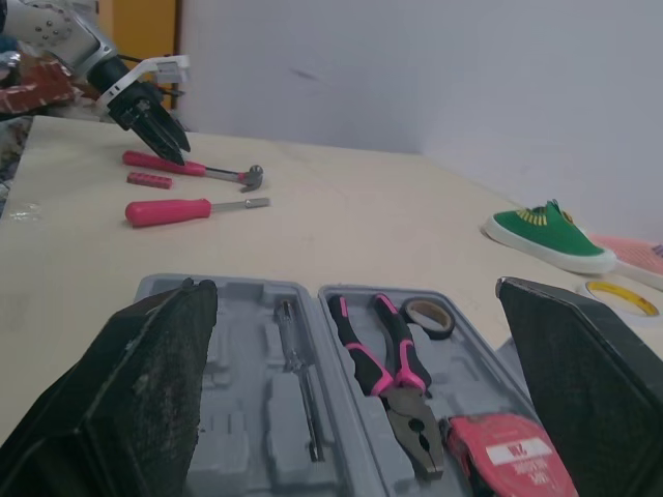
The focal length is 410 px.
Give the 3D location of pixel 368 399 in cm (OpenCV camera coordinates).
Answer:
(1.9, 8.3, 22.5)

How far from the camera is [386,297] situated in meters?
0.32

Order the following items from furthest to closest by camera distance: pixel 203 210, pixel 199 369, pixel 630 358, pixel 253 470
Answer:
pixel 203 210
pixel 253 470
pixel 199 369
pixel 630 358

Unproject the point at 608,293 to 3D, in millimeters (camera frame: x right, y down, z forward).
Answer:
(349, 58, 513)

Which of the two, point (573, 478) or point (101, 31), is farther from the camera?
point (101, 31)

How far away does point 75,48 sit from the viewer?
1.470 ft

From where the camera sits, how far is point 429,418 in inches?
8.61

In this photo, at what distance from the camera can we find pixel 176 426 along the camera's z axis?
0.07 metres

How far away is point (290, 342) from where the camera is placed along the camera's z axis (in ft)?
0.86

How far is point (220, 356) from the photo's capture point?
233mm

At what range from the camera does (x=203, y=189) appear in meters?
0.50

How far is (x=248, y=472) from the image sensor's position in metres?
0.17

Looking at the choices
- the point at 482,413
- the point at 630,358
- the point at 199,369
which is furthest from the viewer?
the point at 482,413

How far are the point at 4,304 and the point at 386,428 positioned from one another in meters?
0.24

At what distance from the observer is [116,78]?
468 mm

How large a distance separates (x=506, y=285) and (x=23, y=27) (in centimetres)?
53.0

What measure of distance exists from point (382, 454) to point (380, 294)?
147 mm

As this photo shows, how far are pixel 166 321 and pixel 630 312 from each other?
542 millimetres

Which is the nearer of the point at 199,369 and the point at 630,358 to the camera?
the point at 630,358

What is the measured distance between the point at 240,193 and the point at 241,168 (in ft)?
0.35

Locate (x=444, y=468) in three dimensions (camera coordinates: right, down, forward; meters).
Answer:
(0.056, 0.112, 0.204)

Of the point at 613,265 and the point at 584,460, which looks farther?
the point at 613,265

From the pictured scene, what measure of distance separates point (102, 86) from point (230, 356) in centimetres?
40.3
